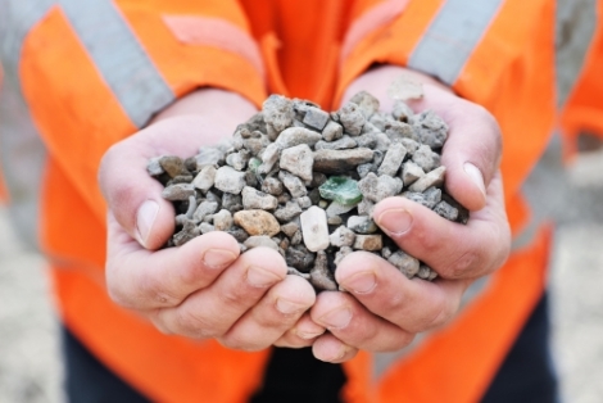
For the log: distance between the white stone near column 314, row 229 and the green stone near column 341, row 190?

25 millimeters

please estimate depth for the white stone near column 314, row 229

510 millimeters

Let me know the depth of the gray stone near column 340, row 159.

527 millimeters

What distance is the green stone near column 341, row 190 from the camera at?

524 millimeters

